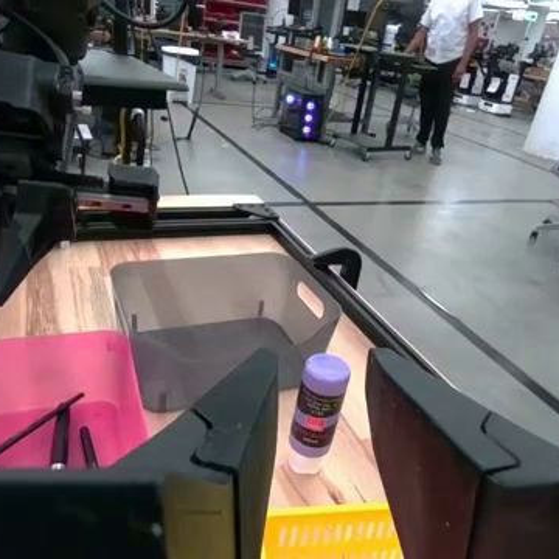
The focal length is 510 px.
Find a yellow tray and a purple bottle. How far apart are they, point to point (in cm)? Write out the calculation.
Yellow tray: pixel (347, 530), depth ≈ 31.0 cm
Purple bottle: pixel (326, 370), depth ≈ 35.9 cm
Gap across the image ≈ 9.1 cm
Depth gap = 35.9 − 31.0 = 4.9 cm
Total distance = √(gap across the image² + depth gap²) = √(9.1² + 4.9²) = 10.3 cm
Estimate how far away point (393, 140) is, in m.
5.387
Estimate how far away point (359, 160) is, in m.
4.861
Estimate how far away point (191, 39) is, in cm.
591.9
